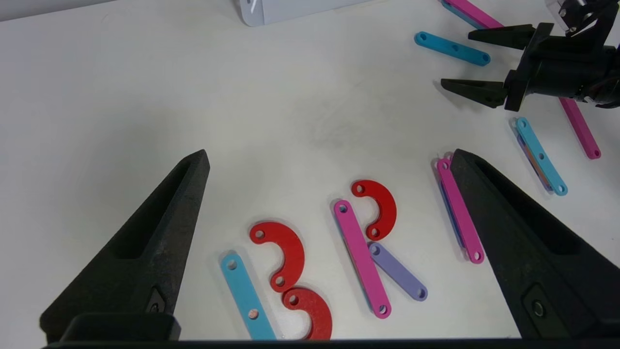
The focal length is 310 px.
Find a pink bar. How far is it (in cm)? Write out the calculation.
Location: (343, 211)
Edge pixels: (339, 200), (385, 318)
Span in pixels = √((385 - 339)² + (318 - 200)²) = 127 px
Actual span ≈ 13.0 cm
Distance = focal length × actual span / span in pixels = 310 × 13.0 / 127 = 31.7 cm
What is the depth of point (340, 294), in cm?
32.7
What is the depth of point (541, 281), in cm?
7.7
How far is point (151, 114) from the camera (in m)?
0.319
